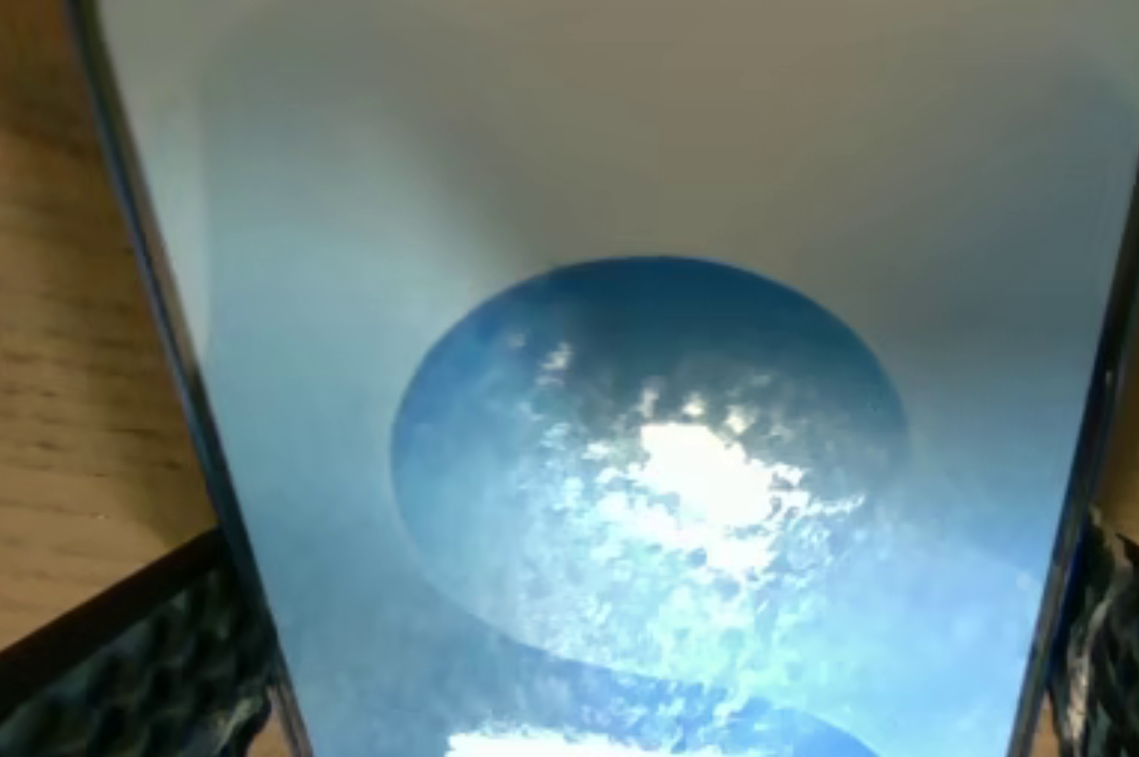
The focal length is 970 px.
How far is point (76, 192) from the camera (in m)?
0.078
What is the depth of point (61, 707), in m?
0.066
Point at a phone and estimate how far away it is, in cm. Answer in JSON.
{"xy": [642, 153], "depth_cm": 6.9}
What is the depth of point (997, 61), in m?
0.066
